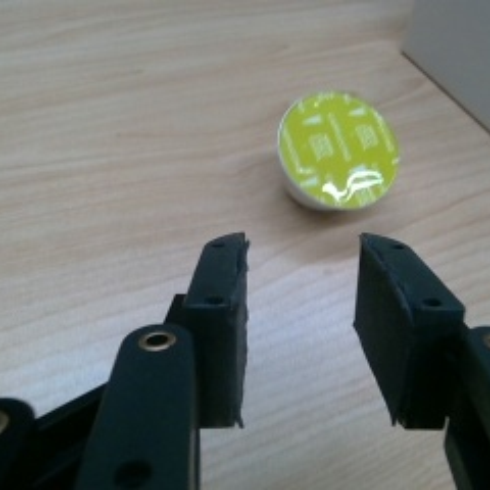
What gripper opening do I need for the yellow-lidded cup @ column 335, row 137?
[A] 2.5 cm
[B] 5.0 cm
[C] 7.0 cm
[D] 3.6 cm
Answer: [B] 5.0 cm
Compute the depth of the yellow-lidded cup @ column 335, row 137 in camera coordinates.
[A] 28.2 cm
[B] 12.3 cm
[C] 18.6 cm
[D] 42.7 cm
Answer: [C] 18.6 cm
